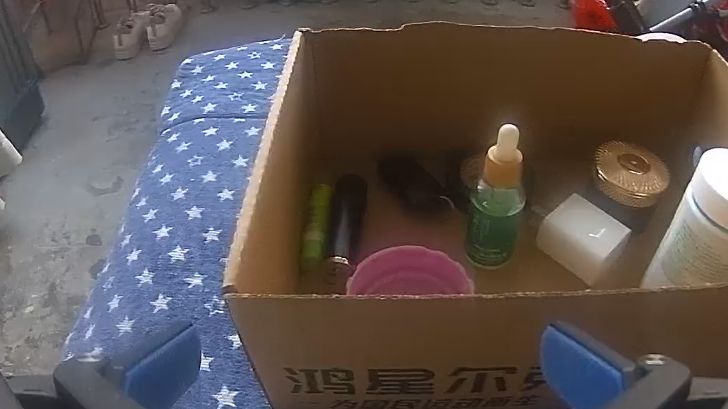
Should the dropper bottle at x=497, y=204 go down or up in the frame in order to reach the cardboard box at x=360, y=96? up
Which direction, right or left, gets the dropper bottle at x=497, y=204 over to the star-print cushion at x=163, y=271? left
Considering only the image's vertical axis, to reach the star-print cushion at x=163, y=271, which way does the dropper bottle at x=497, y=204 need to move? down
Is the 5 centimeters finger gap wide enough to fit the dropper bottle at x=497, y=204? yes
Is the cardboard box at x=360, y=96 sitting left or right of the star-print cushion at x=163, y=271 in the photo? right
